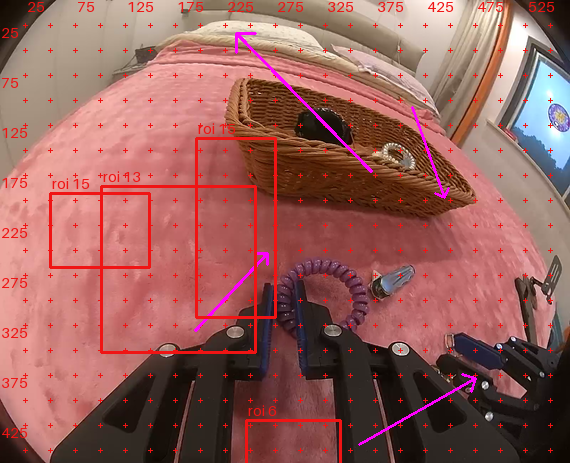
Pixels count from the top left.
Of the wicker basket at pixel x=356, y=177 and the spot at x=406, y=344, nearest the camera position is the spot at x=406, y=344.
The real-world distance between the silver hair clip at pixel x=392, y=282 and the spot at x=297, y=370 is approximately 88 mm.
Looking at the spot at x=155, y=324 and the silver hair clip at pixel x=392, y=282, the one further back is the silver hair clip at pixel x=392, y=282.
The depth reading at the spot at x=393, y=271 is 151 mm.
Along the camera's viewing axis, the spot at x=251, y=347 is 71 mm out.
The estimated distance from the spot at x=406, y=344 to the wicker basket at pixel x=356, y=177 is 123 mm.
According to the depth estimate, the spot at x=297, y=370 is 98 mm from the camera.
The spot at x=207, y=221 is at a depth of 143 mm.
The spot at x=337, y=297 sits 133 mm from the camera.
